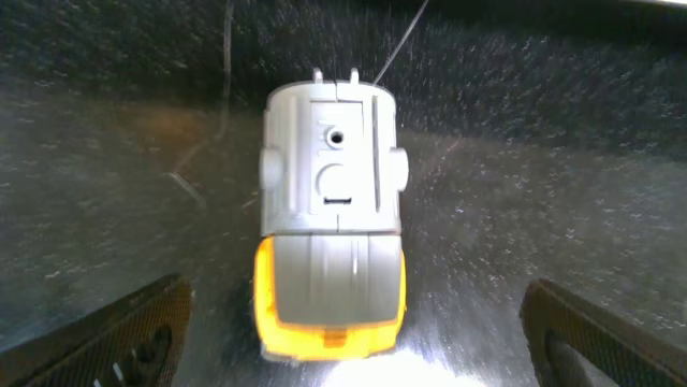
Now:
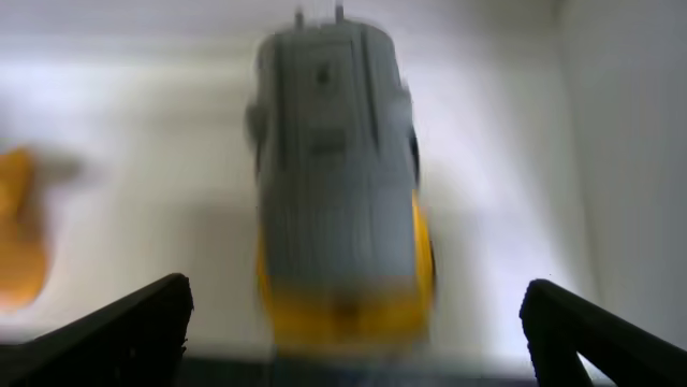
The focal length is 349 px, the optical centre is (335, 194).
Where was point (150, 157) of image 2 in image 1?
out of view
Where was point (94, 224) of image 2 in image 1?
out of view
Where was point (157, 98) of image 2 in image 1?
out of view
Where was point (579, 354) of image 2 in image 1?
on the gripper
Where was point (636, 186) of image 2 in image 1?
out of view
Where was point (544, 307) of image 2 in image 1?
on the gripper
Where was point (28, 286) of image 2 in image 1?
out of view
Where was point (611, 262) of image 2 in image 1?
out of view
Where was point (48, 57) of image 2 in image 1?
out of view
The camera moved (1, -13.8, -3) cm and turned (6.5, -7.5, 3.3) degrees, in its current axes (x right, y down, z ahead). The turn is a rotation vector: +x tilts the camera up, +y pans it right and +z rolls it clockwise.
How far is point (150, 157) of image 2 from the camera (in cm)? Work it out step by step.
Match in image 1: out of view, so can't triangulate
Depth by eye ≈ 16.7 cm
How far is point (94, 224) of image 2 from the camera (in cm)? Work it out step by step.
Match in image 1: out of view, so can't triangulate
Depth by eye ≈ 15.9 cm
